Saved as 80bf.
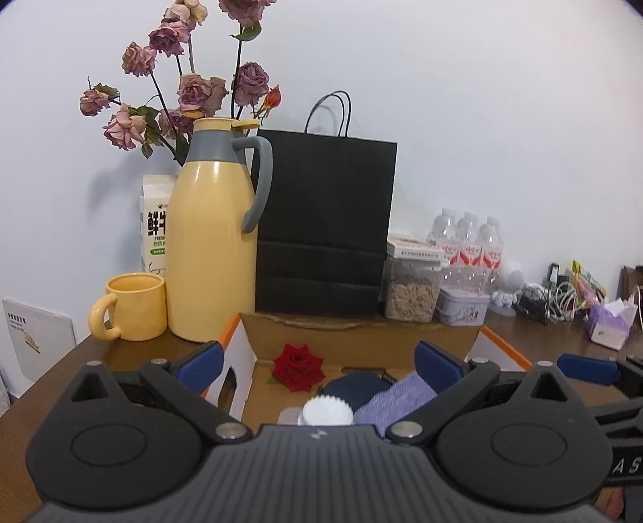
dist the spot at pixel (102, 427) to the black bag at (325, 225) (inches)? 19.4 in
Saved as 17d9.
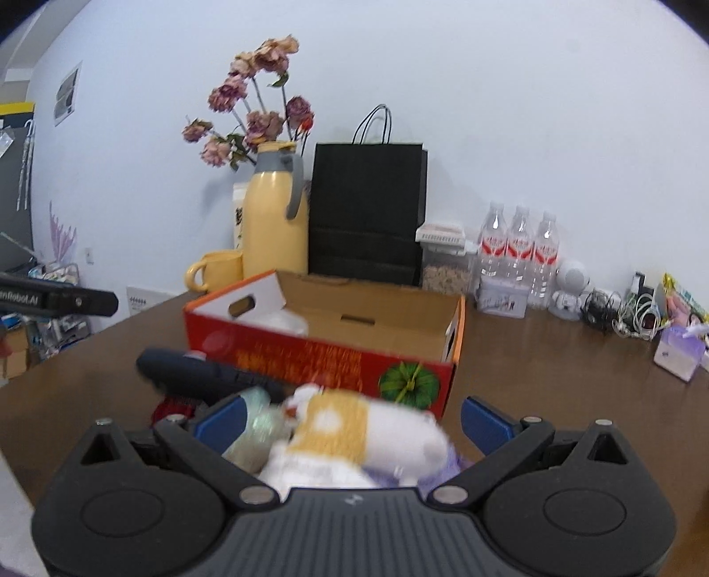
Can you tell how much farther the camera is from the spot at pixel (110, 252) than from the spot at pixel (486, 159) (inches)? 21.5 in
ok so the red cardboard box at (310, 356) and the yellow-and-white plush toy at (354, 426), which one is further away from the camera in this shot The red cardboard box
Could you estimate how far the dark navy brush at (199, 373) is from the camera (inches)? 9.9 in
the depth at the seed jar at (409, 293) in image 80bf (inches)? 21.3 in
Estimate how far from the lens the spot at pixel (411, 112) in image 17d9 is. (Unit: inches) 26.4 in
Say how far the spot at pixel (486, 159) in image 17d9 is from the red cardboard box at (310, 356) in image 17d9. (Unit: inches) 24.6 in
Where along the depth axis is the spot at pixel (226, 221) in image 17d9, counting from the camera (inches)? 37.0 in
